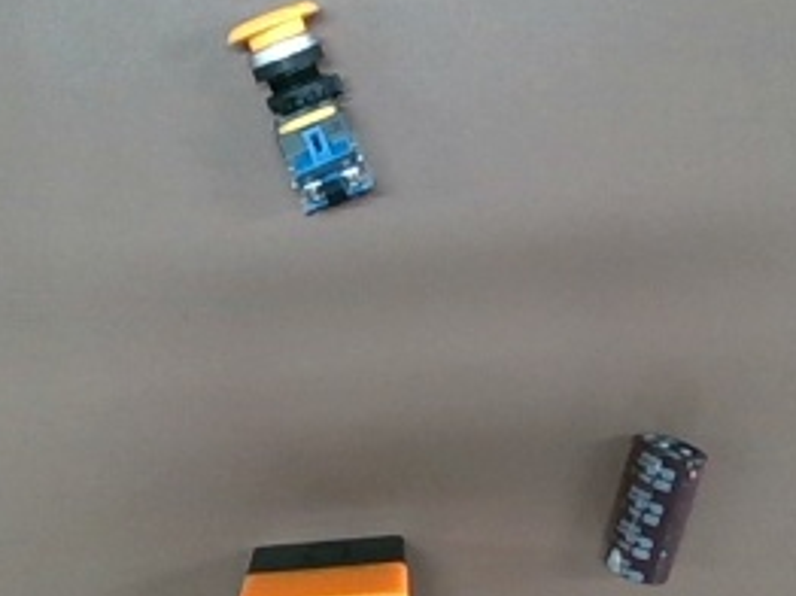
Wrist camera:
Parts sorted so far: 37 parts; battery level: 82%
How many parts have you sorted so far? You have sorted 37 parts so far.
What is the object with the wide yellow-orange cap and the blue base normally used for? Being pressed to switch equipment
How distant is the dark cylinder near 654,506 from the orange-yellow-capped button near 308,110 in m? ~0.225 metres
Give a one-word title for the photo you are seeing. Components
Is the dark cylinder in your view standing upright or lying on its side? The dark cylinder is lying on its side.
